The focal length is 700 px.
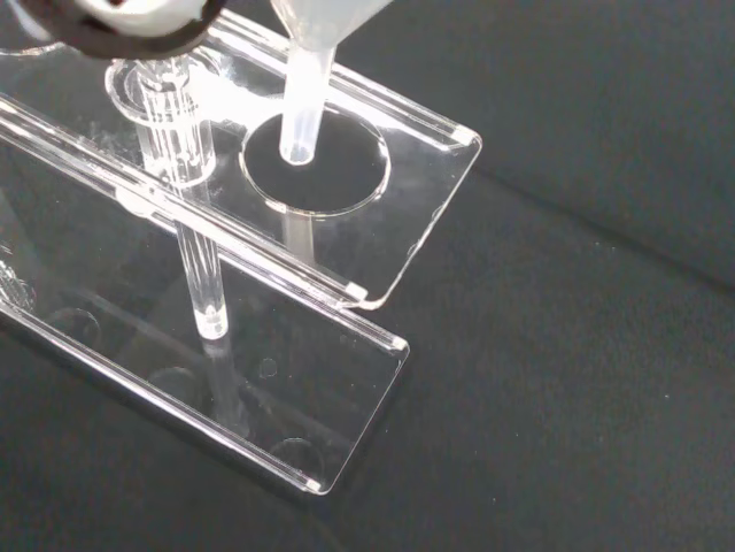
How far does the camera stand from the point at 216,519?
0.339 meters

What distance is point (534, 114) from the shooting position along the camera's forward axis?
499 millimetres

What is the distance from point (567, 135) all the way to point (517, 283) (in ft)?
0.433

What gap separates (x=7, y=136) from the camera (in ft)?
1.426

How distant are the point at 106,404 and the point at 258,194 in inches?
7.97

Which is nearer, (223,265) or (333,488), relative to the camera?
(333,488)

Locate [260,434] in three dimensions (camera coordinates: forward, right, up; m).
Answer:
(0.362, -0.057, -0.081)

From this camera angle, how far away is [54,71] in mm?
224

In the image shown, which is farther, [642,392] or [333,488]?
[642,392]

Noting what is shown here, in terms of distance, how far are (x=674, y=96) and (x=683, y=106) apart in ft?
0.036

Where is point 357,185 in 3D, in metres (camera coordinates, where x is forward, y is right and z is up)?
(0.216, -0.004, 0.028)

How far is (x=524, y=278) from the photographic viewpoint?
16.86 inches

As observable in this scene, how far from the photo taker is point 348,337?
0.394 m

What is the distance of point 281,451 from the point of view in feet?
1.177

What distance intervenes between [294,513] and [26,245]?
21.3 centimetres

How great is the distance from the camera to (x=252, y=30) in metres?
0.244

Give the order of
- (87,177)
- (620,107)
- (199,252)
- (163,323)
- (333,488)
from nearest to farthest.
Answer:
(199,252) → (333,488) → (163,323) → (87,177) → (620,107)
